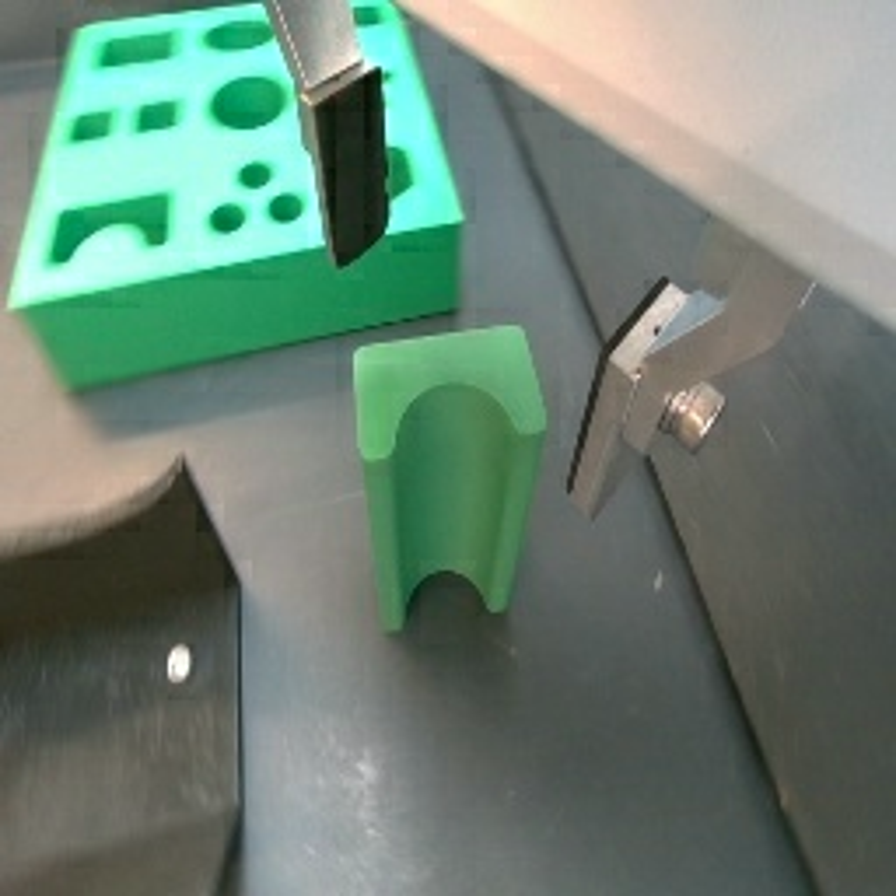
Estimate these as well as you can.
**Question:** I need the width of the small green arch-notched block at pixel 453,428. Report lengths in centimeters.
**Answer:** The width across the small green arch-notched block at pixel 453,428 works out to 5.6 cm.

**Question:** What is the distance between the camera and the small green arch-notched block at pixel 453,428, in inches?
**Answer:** The distance from the camera to the small green arch-notched block at pixel 453,428 is 7.5 in.

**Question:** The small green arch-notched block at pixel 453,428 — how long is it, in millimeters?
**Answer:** The maximum extent of the small green arch-notched block at pixel 453,428 is roughly 101 mm.

